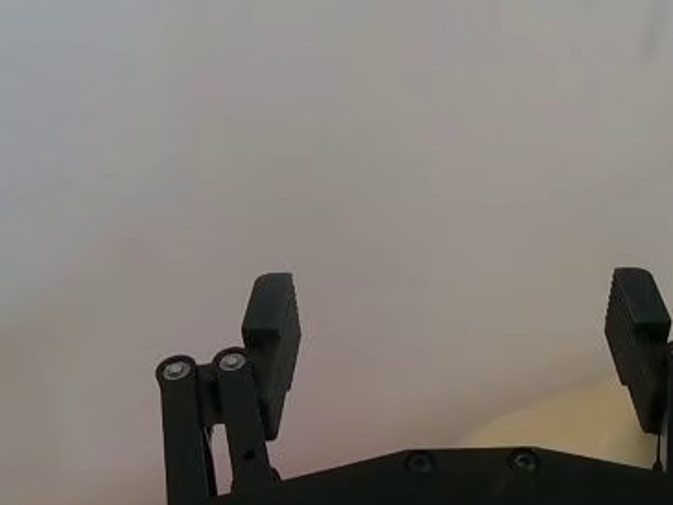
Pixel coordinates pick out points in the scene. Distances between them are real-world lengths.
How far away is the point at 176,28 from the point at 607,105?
294 mm

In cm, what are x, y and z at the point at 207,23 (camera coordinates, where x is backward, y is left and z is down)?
(-34.3, 5.9, -10.7)

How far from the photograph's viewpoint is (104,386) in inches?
14.48

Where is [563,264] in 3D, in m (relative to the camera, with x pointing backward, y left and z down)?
(-0.519, -0.167, 0.009)

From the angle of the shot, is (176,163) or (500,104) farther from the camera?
(500,104)

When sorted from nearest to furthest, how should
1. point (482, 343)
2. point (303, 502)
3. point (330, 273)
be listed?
point (303, 502) < point (330, 273) < point (482, 343)

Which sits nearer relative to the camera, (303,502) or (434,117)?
(303,502)

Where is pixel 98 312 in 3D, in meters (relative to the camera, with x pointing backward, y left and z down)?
(-0.358, 0.110, 0.028)

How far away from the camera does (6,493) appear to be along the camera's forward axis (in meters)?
0.35

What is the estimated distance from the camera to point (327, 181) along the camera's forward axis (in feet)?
1.32

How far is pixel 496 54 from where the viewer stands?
42.3 cm

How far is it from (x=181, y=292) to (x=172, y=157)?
6.8cm

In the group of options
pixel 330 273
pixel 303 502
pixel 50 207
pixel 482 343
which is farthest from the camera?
pixel 482 343

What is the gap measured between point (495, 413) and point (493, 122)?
8.56 inches

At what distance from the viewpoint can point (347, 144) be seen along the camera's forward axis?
40.0 cm

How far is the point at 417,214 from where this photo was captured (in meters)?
0.44

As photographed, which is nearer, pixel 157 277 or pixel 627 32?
pixel 157 277

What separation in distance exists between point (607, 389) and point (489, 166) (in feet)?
0.82

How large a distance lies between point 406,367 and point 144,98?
23.4 cm

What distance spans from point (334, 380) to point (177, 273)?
12.4 cm

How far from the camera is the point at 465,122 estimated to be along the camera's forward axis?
1.416ft

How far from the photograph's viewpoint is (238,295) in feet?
1.29

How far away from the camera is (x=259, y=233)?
390 millimetres
